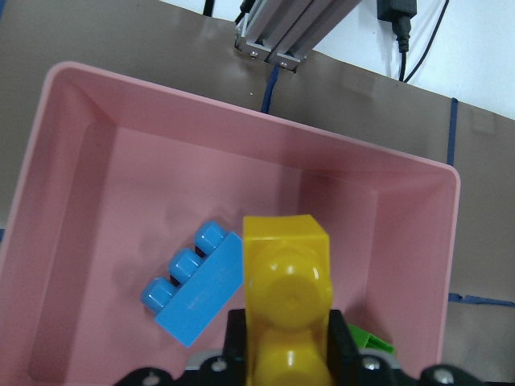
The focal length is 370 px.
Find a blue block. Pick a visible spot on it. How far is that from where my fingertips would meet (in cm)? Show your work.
Where the fingertips would meet: at (288, 328), depth ≈ 16.0 cm
Blue block: at (210, 279), depth ≈ 31.6 cm
Forward = object depth - fingertip depth = 31.6 - 16.0 = 15.6 cm
Right of the fingertips ≈ -5.4 cm
Down from the fingertips ≈ 1.4 cm
Straight-line distance = √(forward² + right² + down²) = √(15.6² + (-5.4)² + 1.4²) = 16.6 cm
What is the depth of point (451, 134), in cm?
45.2
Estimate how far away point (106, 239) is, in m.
0.322
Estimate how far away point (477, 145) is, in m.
0.464
